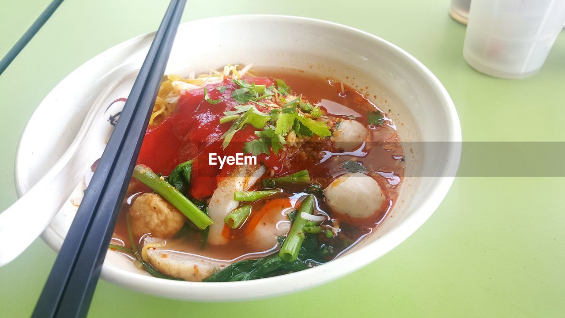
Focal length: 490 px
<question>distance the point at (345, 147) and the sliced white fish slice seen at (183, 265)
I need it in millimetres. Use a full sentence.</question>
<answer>The direct distance between the point at (345, 147) and the sliced white fish slice seen at (183, 265) works out to 98 millimeters.</answer>
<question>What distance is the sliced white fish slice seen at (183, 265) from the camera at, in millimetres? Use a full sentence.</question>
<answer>In this image, the depth of the sliced white fish slice seen at (183, 265) is roughly 192 millimeters.</answer>
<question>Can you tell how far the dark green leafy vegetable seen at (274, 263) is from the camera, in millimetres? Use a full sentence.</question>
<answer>The estimated depth of the dark green leafy vegetable seen at (274, 263) from the camera is 190 millimeters.</answer>
